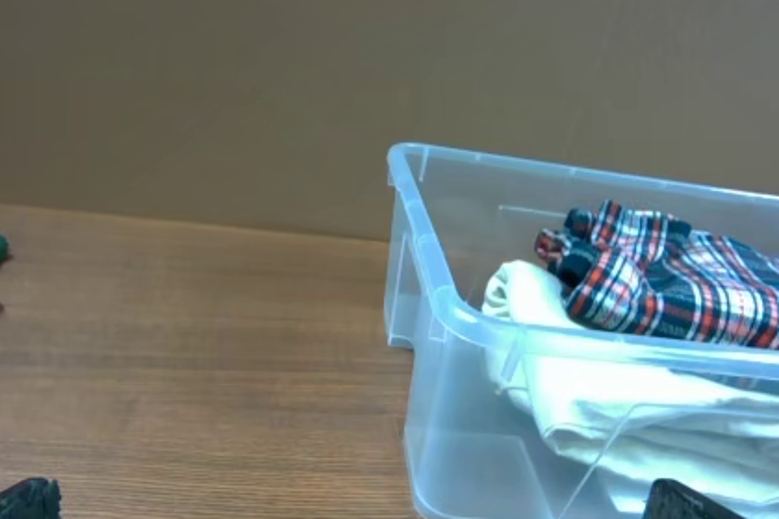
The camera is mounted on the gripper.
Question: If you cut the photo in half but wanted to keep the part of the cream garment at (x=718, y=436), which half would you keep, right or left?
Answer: right

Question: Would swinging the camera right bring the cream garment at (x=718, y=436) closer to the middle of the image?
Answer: yes

